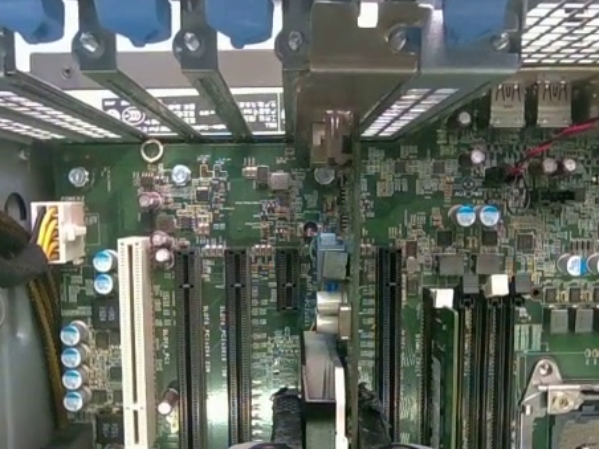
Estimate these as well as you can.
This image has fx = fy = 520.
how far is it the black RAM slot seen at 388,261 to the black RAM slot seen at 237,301 Around 63 millimetres.
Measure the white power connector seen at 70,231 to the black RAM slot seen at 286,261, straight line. I'd say 83 millimetres.
